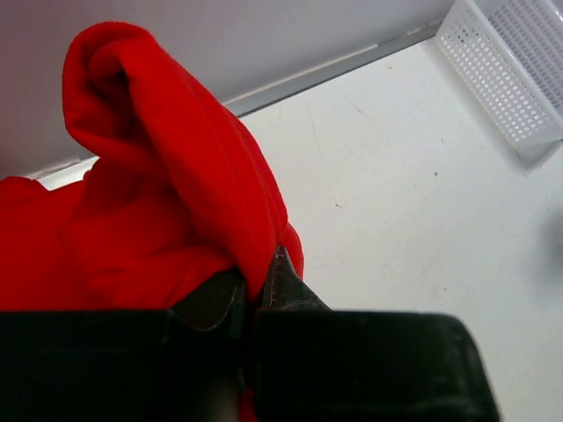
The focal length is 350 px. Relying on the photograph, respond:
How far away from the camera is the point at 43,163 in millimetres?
347

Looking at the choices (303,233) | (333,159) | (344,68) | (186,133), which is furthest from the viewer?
(344,68)

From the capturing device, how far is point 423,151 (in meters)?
0.567

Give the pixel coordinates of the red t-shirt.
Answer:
[167, 167]

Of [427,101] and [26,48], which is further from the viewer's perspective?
[427,101]

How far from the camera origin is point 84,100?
0.108 meters

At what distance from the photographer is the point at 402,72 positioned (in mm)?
612

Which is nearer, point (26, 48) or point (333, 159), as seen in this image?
point (26, 48)

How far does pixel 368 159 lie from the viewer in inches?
20.38

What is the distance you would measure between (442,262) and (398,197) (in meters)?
0.115

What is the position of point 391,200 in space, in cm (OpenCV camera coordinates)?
(17.3, -2.0, 51.0)

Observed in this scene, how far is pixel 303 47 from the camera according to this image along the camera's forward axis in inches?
18.43

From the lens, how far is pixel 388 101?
575mm

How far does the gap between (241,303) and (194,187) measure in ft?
0.115

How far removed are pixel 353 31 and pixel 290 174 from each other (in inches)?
9.84

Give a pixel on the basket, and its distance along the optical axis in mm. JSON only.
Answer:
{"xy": [515, 62], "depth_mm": 571}

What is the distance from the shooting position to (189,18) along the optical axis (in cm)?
28.8

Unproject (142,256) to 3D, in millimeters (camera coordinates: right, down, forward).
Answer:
(-46, 15, 119)
